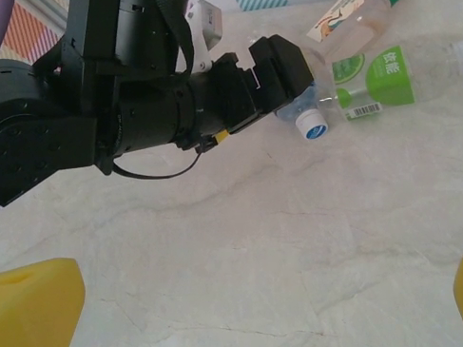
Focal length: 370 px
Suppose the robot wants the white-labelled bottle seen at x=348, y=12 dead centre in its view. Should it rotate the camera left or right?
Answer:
right
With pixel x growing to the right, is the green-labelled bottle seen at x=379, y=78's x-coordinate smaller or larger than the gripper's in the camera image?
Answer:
larger
